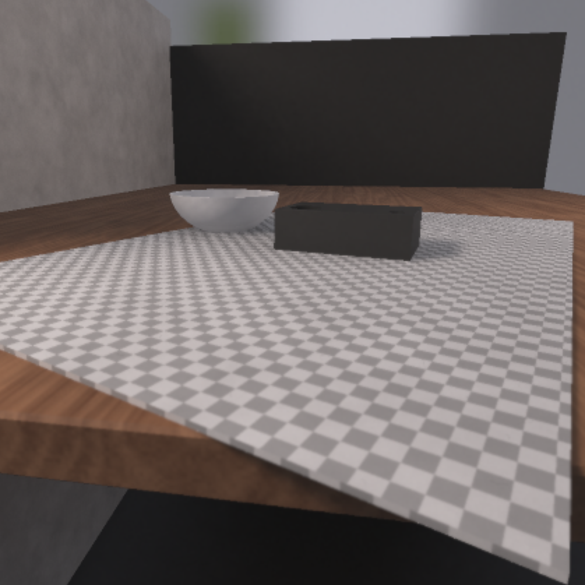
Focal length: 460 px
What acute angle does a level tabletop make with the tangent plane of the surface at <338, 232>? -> 90°
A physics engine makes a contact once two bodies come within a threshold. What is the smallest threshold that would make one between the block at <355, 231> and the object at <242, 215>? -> 0.041 m
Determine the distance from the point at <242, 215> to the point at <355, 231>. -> 0.152 m
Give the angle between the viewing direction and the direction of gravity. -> 74°
